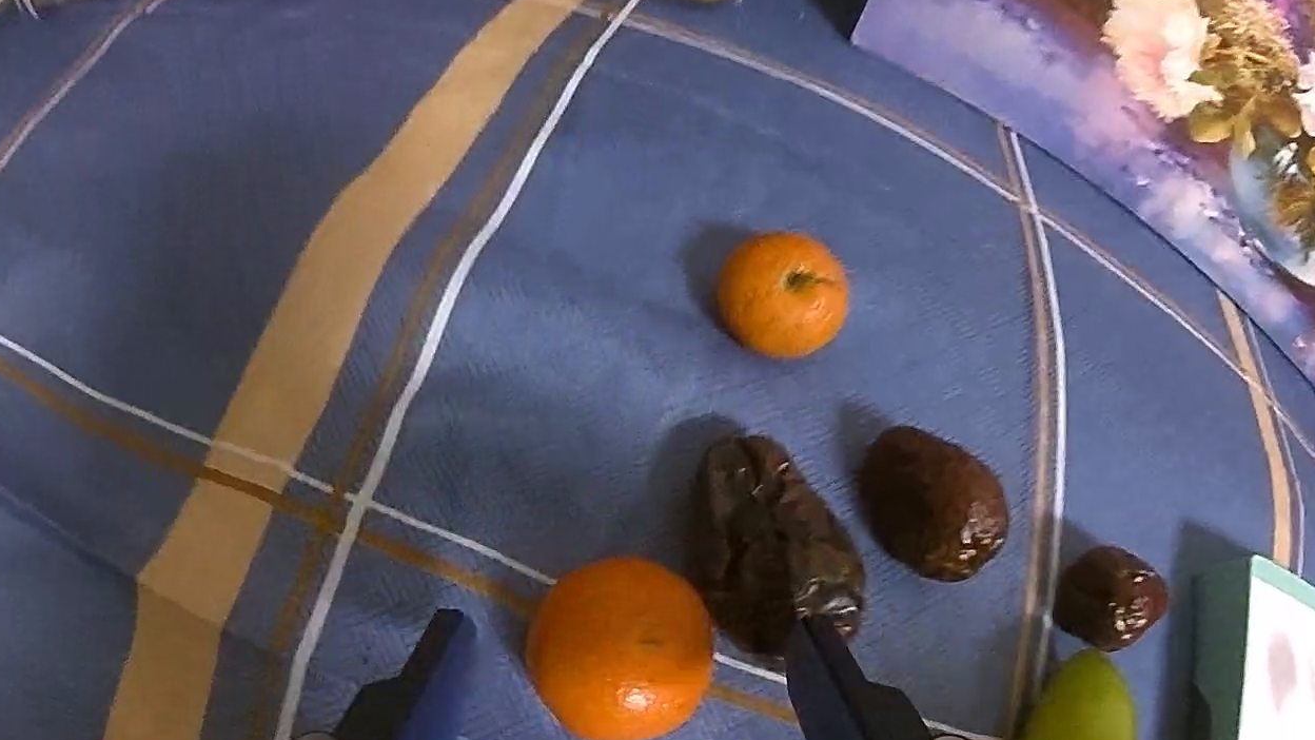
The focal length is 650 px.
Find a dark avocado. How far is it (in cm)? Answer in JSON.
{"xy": [931, 501], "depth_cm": 14.6}
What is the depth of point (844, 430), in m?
0.173
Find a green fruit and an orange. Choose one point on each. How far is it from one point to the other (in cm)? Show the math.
Green fruit: at (1080, 715), depth ≈ 12.9 cm
Orange: at (617, 649), depth ≈ 11.4 cm
Gap in the image plane ≈ 12.6 cm
Depth gap = 12.9 - 11.4 = 1.5 cm
Total distance = sqrt(gap in the image plane^2 + depth gap^2) = sqrt(12.6^2 + 1.5^2) = 12.7 cm
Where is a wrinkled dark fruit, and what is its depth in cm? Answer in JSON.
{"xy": [769, 541], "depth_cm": 13.4}
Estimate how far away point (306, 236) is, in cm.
16.1
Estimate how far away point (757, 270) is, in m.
0.160
